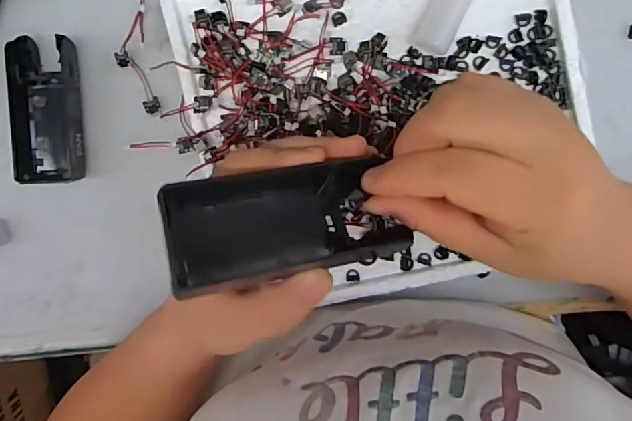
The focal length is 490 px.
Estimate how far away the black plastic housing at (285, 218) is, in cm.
21.7
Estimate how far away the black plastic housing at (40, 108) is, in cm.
37.1
